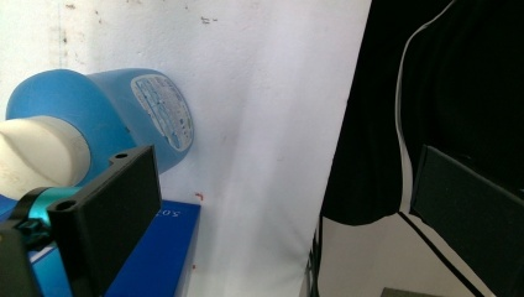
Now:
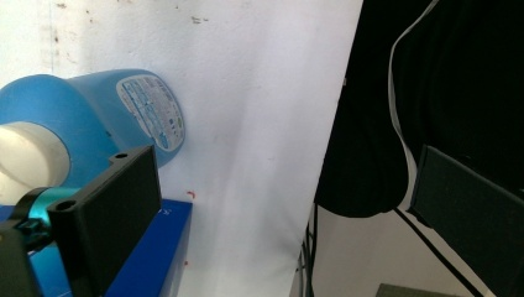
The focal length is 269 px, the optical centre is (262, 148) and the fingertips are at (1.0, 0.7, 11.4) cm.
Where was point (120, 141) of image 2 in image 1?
[138, 138]
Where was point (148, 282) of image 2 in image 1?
[161, 285]
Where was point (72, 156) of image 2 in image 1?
[93, 151]
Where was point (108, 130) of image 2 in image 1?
[127, 126]
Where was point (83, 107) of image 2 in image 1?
[103, 102]
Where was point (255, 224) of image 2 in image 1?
[263, 227]
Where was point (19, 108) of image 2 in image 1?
[40, 102]
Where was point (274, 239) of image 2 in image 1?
[281, 242]
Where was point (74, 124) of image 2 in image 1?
[95, 119]
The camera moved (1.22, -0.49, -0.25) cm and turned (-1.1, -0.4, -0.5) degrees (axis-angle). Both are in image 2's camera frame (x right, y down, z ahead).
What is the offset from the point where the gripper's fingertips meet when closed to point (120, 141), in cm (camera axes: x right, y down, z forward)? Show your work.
Same point in image 1: (138, 138)
Lens distortion: small
With the camera's turn undone = (138, 138) rotated by (1.1, 0.4, 0.5) degrees = (140, 132)
Shift in x = 140 − 120 = 20 px
Pixels from centre = 140 − 262 = -122 px
Depth = (focal length × move right − pixels from centre × move ahead) ÷ shift = (269 × 1.22 − (-122) × (-0.25)) ÷ 20 = (328.18 − 30.5) ÷ 20 = 297.68 ÷ 20 = 14.9 cm
Right of the camera = (x − centre x) × depth ÷ focal length = (120 − 262) × 14.9 ÷ 269 = -7.9 cm
Down from the camera = (y − centre y) × depth ÷ focal length = (141 − 148) × 14.9 ÷ 269 = -0.4 cm
From the fingertips = (right, down, depth) − fingertips = (-7.9, -0.4, 14.9) − (1.0, 0.7, 11.4) = (-8.9, -1.1, 3.5) cm
Would the fingertips close on that exact spot? no
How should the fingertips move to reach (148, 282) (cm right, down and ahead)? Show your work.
Same point in image 1: (161, 285)
Lens distortion: small
With the camera's turn undone = (161, 285) rotated by (1.1, 0.4, 0.5) degrees = (163, 277)
Shift in x = 163 − 148 = 15 px
Pixels from centre = 163 − 262 = -99 px
Depth = (focal length × move right − pixels from centre × move ahead) ÷ shift = (269 × 1.22 − (-99) × (-0.25)) ÷ 15 = (328.18 − 24.75) ÷ 15 = 303.43 ÷ 15 = 20.2 cm
Right of the camera = (x − centre x) × depth ÷ focal length = (148 − 262) × 20.2 ÷ 269 = -8.6 cm
Down from the camera = (y − centre y) × depth ÷ focal length = (282 − 148) × 20.2 ÷ 269 = 10.1 cm
From the fingertips = (right, down, depth) − fingertips = (-8.6, 10.1, 20.2) − (1.0, 0.7, 11.4) = (-9.6, 9.4, 8.8) cm
Would the fingertips close on that exact spot? no
